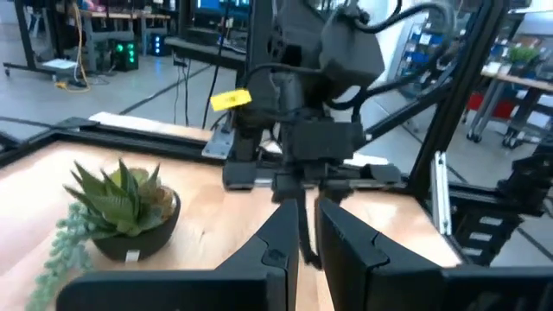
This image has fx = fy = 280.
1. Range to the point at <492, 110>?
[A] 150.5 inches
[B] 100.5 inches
[A] 150.5 inches
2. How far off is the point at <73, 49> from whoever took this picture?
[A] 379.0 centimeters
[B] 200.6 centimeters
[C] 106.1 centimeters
[A] 379.0 centimeters
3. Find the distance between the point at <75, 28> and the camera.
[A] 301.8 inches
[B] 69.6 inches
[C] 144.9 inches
[C] 144.9 inches
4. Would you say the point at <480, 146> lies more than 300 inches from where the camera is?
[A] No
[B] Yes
[A] No
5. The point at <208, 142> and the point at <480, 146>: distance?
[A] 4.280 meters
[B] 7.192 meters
[A] 4.280 meters
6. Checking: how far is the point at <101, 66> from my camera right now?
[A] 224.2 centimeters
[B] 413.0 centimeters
[B] 413.0 centimeters
